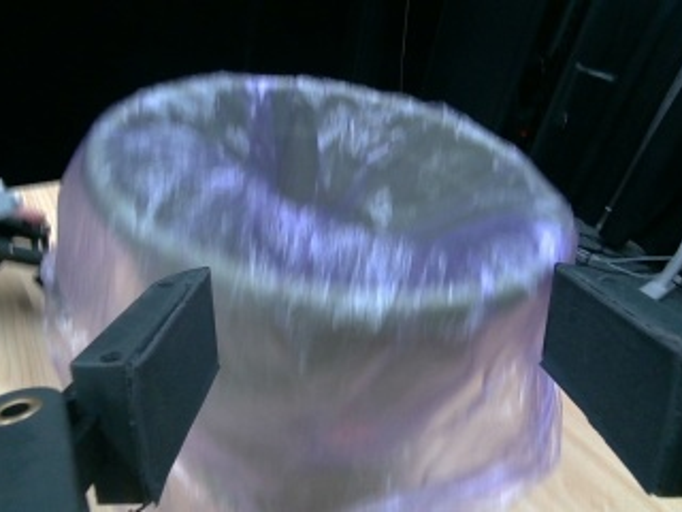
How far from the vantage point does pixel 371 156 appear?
1.040 ft

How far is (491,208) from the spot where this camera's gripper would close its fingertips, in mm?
169

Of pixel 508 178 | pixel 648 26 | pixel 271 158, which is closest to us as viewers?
pixel 508 178

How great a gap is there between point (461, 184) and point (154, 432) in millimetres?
249

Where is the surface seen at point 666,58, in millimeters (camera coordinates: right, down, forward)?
(1209, -732, 1710)

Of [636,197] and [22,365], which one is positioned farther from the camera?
[636,197]

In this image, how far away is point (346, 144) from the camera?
318mm

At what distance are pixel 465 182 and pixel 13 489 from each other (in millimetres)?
269

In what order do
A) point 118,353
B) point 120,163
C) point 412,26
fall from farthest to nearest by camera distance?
point 412,26, point 120,163, point 118,353

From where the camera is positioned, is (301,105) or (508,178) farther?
(301,105)

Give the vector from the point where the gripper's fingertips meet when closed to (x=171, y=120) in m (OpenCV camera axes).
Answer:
(-0.099, -0.079, 0.136)

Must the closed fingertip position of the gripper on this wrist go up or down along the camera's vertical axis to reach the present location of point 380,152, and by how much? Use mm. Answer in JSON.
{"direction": "up", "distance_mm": 77}

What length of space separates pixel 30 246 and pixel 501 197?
1.129 ft

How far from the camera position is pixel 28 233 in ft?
1.151

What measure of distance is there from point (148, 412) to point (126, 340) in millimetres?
11

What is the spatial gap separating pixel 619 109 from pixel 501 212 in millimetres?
1990

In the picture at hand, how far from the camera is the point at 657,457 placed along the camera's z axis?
70mm

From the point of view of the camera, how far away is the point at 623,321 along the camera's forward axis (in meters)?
0.076

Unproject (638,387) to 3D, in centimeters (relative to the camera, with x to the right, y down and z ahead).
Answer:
(4.7, 2.1, 7.3)

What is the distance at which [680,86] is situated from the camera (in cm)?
167.4

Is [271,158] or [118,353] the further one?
[271,158]

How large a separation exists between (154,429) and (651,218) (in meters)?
2.233

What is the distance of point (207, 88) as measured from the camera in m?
0.271

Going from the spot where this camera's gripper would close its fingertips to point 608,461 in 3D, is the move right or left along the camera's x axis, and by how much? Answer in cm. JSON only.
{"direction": "right", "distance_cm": 19.0}

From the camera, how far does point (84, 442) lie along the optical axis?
62 mm

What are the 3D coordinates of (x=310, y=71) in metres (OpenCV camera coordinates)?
(-0.097, -0.584, 1.466)

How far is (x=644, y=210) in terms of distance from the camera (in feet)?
6.120
